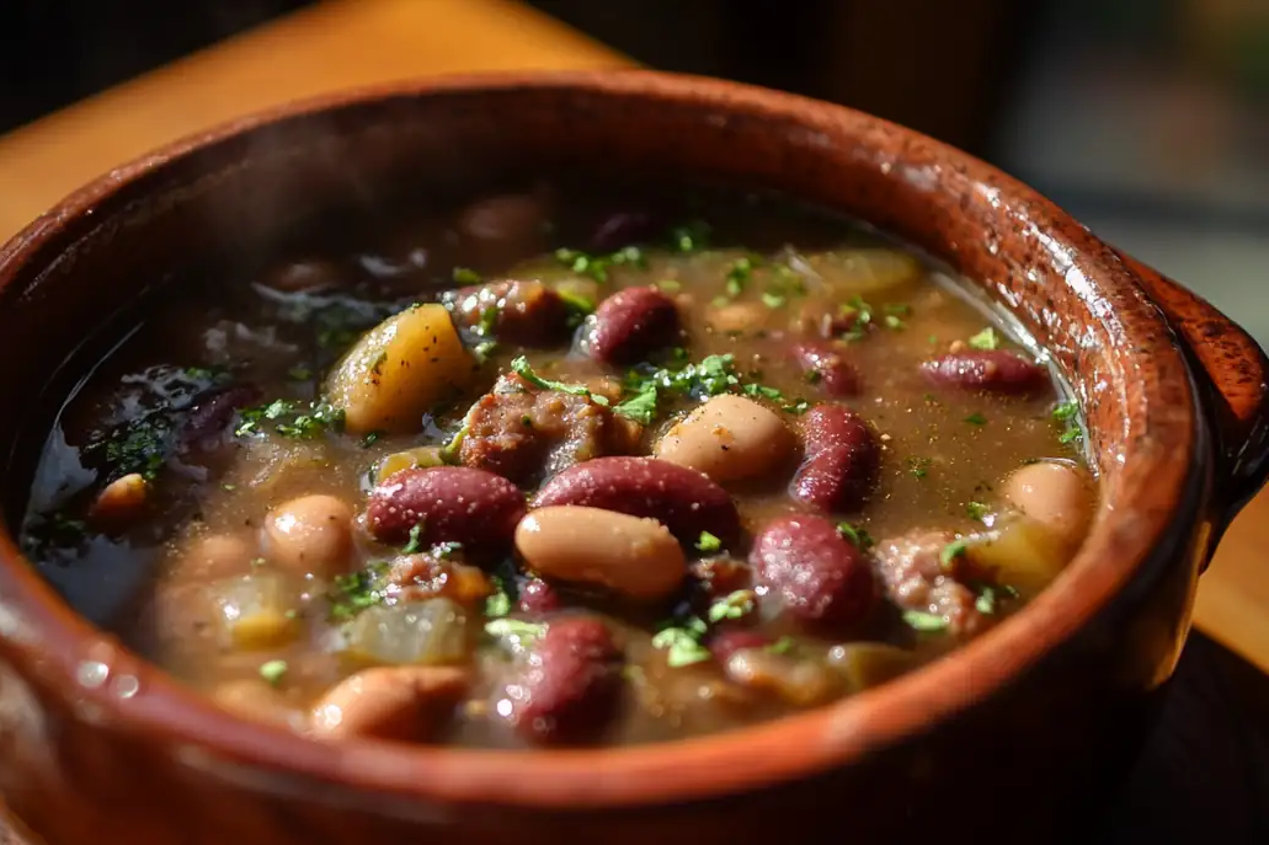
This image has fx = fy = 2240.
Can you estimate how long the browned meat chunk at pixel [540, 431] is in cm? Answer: roughly 2.0 centimeters
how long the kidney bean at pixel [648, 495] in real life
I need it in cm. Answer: roughly 2.0 centimeters
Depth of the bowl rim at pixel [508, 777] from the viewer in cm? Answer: roughly 18.3 centimeters
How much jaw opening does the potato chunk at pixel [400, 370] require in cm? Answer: roughly 1.1 centimeters
